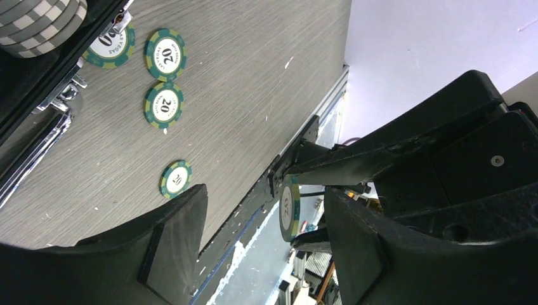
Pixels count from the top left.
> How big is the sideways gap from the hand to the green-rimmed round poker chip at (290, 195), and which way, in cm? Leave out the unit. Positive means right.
+1.6
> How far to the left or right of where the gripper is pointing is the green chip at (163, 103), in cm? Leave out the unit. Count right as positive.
-8.3
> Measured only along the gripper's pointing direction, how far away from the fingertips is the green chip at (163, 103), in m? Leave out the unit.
0.094
